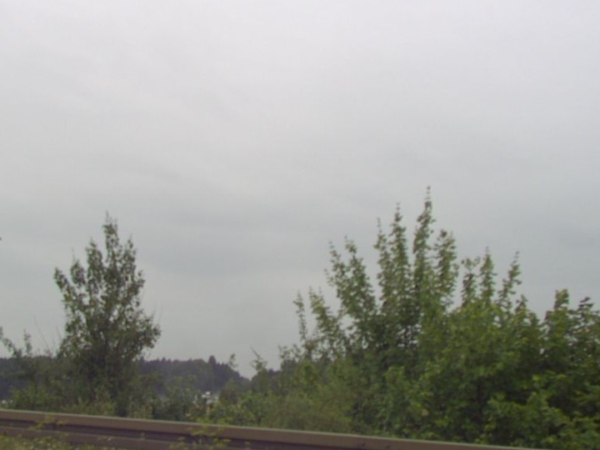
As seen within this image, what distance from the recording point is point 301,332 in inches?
609

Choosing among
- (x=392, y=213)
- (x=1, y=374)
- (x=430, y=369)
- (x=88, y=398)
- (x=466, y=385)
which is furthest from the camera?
(x=1, y=374)

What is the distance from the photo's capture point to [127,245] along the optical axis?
16.1m

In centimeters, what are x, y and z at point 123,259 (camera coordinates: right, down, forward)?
(-347, 65, 1607)

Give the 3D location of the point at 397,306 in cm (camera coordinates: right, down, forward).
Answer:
(134, 112, 1195)

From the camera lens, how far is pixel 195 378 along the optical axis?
52.0 feet

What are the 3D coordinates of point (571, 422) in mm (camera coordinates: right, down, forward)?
(2416, 1746, 7790)

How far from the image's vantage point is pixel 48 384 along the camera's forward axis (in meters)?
16.0

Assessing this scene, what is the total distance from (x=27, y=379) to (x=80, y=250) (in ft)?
12.8

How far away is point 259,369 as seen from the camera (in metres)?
16.0

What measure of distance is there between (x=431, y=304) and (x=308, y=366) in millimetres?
2074

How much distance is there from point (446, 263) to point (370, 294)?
3.71 ft

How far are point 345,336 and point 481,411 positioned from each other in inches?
151

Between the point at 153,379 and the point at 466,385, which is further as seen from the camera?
the point at 153,379

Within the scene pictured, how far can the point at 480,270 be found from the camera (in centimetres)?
1223

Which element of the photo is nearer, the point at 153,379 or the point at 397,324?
the point at 397,324

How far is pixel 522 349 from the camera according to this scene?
30.9 ft

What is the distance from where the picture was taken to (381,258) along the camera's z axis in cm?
1305

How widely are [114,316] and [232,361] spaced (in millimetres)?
2595

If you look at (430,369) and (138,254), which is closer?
(430,369)

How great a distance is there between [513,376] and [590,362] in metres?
0.77

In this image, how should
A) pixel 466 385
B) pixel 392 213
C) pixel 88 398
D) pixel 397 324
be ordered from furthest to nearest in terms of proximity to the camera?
pixel 88 398, pixel 392 213, pixel 397 324, pixel 466 385

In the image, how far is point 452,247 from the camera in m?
12.3
